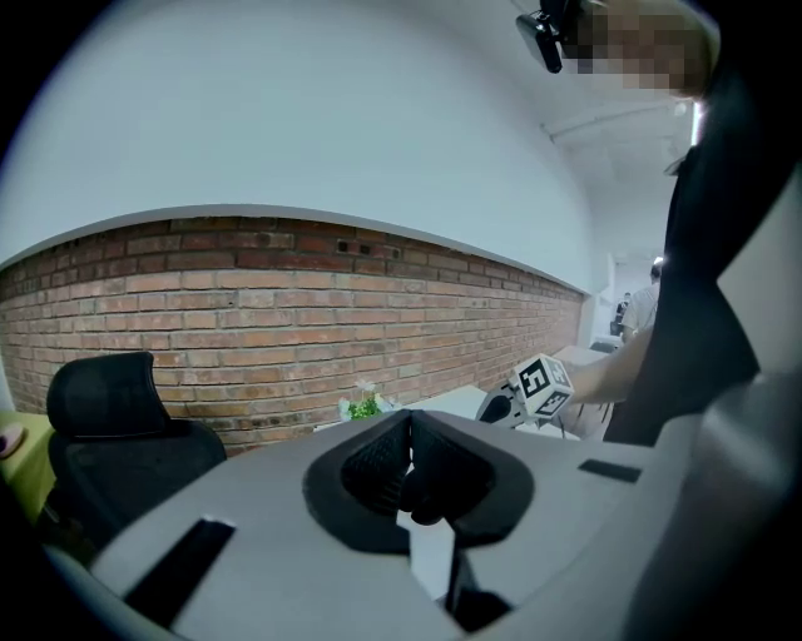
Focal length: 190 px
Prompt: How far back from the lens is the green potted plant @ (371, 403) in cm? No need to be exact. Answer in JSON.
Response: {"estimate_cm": 53}

